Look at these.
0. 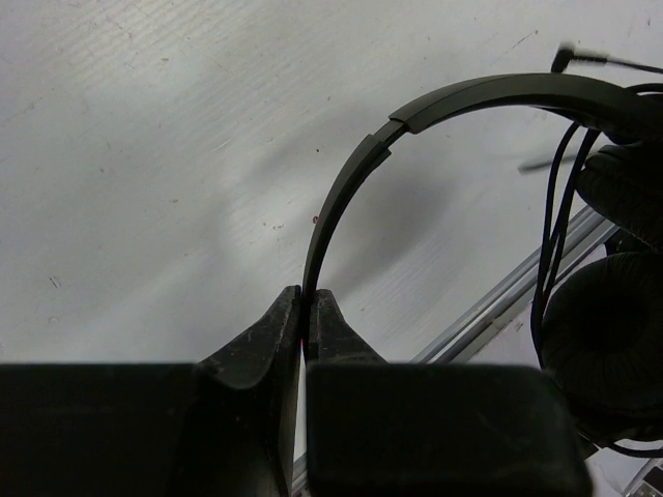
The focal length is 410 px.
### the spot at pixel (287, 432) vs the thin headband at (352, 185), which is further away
thin headband at (352, 185)

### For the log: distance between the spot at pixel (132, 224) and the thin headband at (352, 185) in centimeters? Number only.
13.0

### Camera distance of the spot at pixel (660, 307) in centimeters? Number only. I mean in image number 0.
14.6

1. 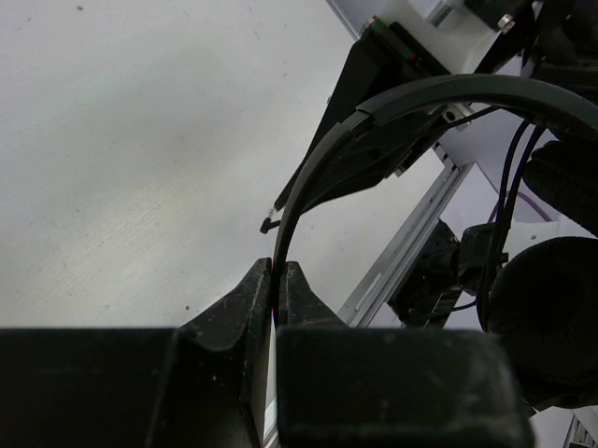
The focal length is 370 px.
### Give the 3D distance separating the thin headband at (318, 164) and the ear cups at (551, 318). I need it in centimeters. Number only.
12.6

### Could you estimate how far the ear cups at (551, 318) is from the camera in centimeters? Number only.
15.6

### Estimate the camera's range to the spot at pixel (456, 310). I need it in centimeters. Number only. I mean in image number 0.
31.4

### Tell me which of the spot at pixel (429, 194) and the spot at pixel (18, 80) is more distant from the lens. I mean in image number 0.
spot at pixel (429, 194)

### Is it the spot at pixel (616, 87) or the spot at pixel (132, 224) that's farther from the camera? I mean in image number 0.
spot at pixel (132, 224)

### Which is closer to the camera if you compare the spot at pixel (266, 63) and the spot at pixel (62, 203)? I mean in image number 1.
spot at pixel (62, 203)

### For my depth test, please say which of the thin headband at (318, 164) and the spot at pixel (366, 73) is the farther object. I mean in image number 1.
spot at pixel (366, 73)

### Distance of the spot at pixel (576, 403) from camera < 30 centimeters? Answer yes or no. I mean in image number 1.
yes

